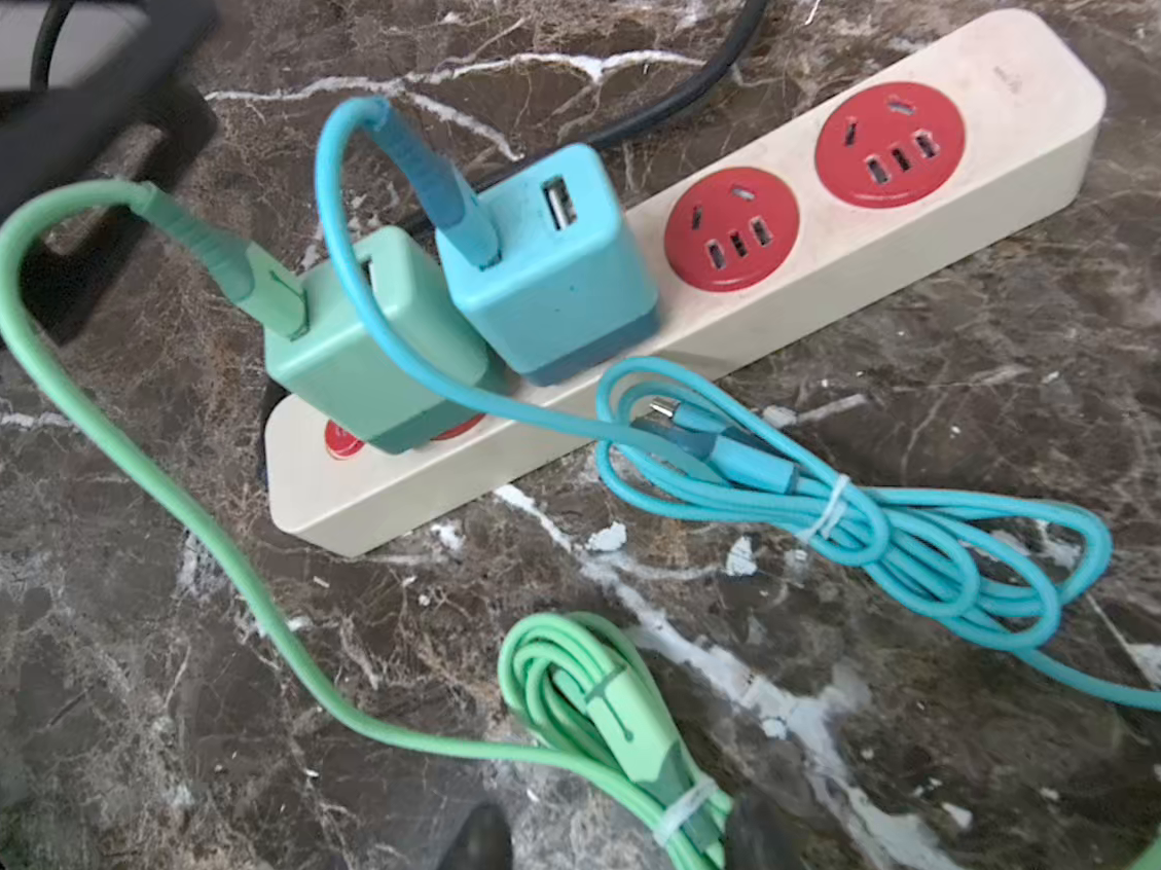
| true width of the teal adapter at (553, 292) | 3.9 centimeters |
| range the teal adapter at (553, 292) to the beige power strip at (1026, 95) | 13.0 centimeters |
| depth to the teal adapter at (553, 292) | 15.3 centimeters |
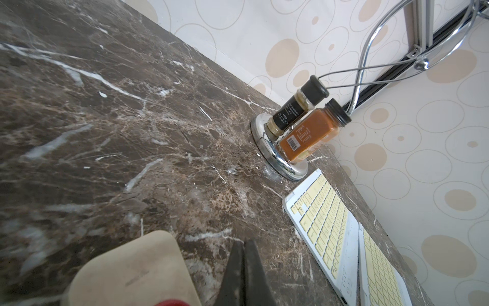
| true width of the orange spice jar at (318, 128) | 4.6 centimeters |
| depth to the orange spice jar at (318, 128) | 25.5 centimeters |
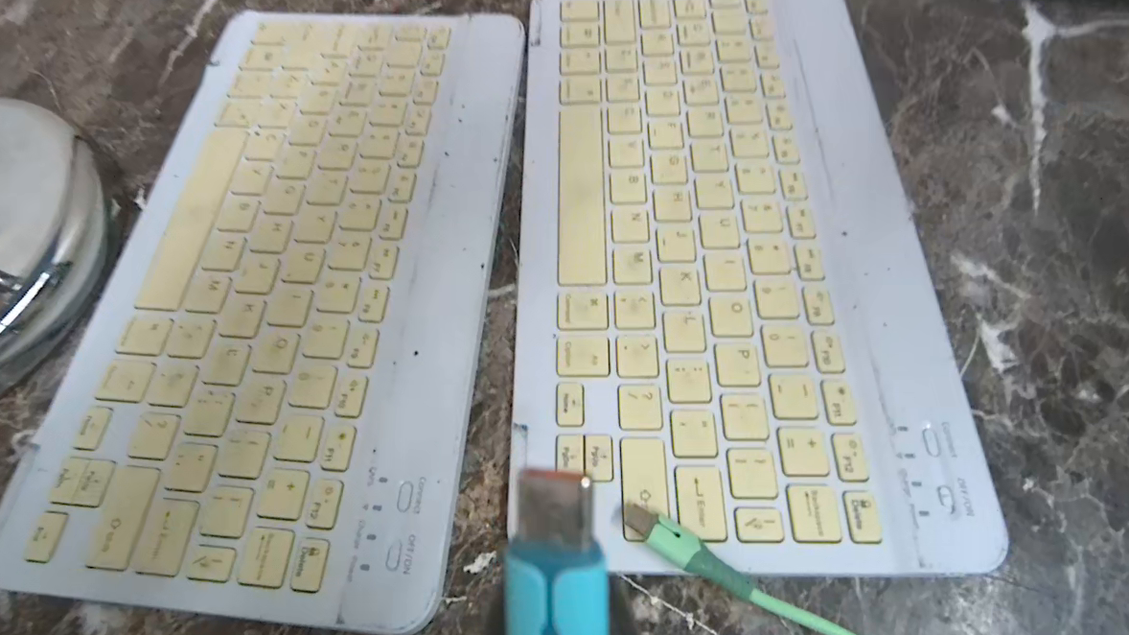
| depth to the keyboard at (239, 476) | 21.1 centimeters |
